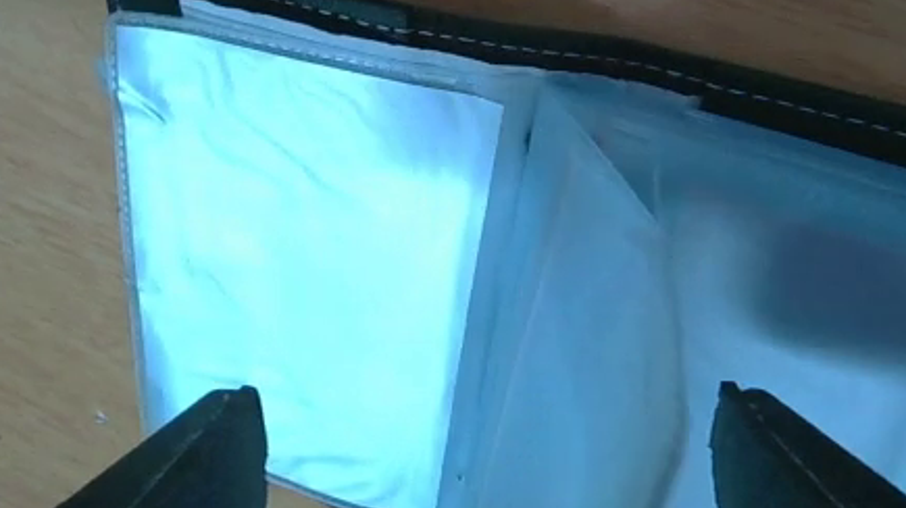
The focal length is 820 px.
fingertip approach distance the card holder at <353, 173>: 3.7cm
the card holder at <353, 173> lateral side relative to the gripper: left
